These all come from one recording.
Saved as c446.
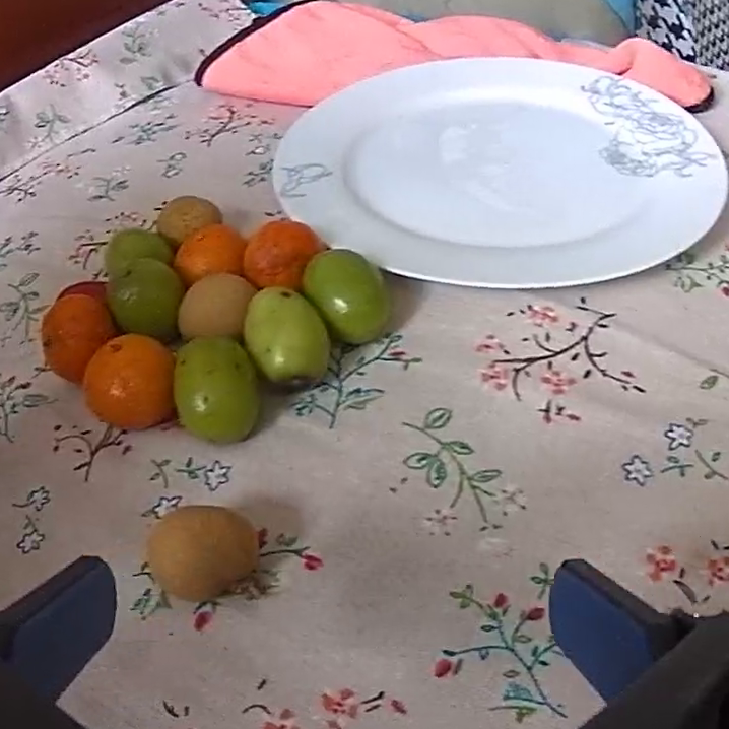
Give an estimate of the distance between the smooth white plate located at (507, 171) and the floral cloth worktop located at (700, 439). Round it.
About 16cm
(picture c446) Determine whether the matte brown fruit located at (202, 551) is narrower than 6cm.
Yep
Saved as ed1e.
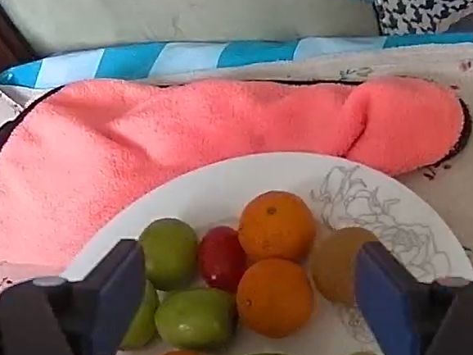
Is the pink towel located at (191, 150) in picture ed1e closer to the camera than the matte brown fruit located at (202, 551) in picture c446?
Nope
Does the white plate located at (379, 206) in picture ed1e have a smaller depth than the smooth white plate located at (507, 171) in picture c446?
Yep
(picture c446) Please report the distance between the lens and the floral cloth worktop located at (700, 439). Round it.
About 22cm
